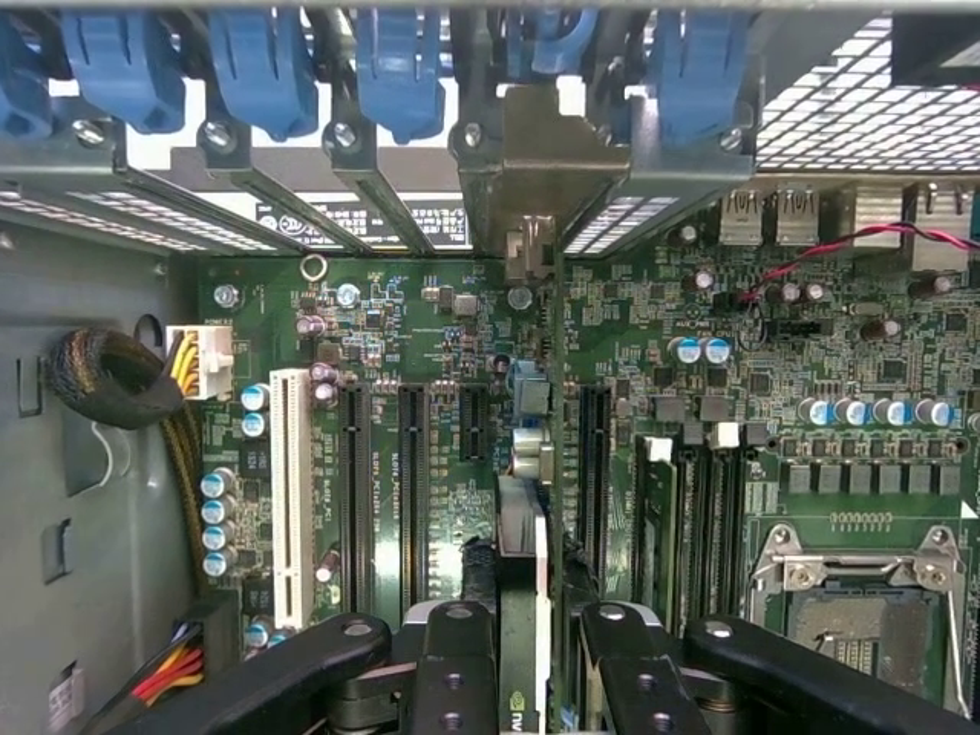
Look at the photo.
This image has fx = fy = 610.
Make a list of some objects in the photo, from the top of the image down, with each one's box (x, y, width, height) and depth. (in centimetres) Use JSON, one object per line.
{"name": "blue plastic clip", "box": [208, 8, 110, 133], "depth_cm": 8.1}
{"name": "blue plastic clip", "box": [355, 9, 91, 135], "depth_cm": 8.4}
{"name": "blue plastic clip", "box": [646, 9, 103, 138], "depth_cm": 8.3}
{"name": "blue plastic clip", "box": [531, 9, 68, 66], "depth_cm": 8.7}
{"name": "blue plastic clip", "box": [61, 11, 124, 124], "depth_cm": 8.1}
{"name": "red and black wire", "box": [741, 222, 239, 80], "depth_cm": 17.3}
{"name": "green motherboard", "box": [201, 239, 779, 471], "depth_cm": 20.5}
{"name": "black cable bundle", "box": [47, 328, 160, 262], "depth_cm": 14.7}

